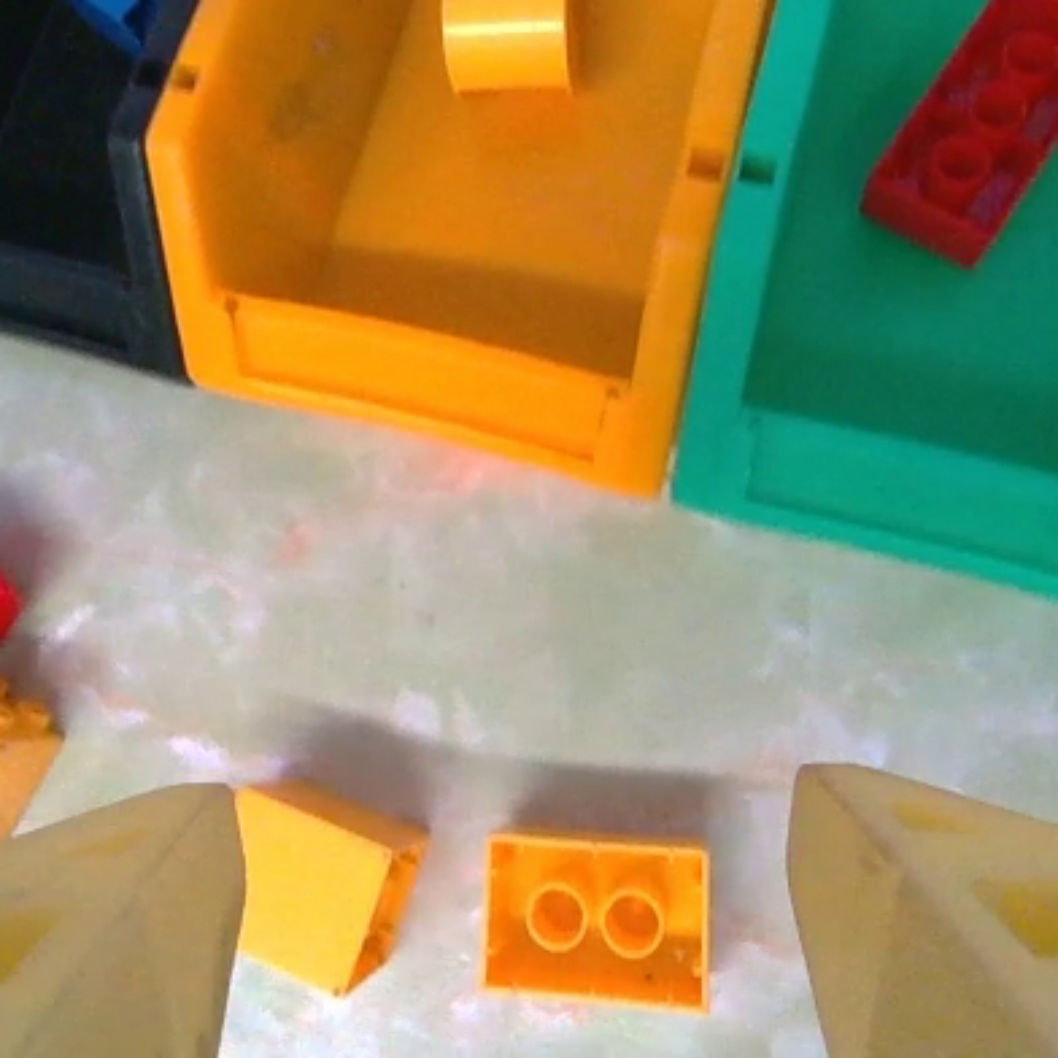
In the real world, how wide is the orange brick at (595,919)?
A) 0.019 m
B) 0.032 m
Answer: B) 0.032 m
Report the longest visible dimension of the orange brick at (595,919).
A) 0.025 m
B) 0.047 m
C) 0.172 m
D) 0.090 m
Answer: B) 0.047 m
Estimate the camera's range to the orange brick at (595,919).
A) 0.225 m
B) 0.535 m
C) 0.146 m
D) 0.347 m
Answer: A) 0.225 m
Along the viewing direction, how far away is the red brick at (991,120)?
A) 0.250 m
B) 0.046 m
C) 0.081 m
D) 0.142 m
Answer: A) 0.250 m
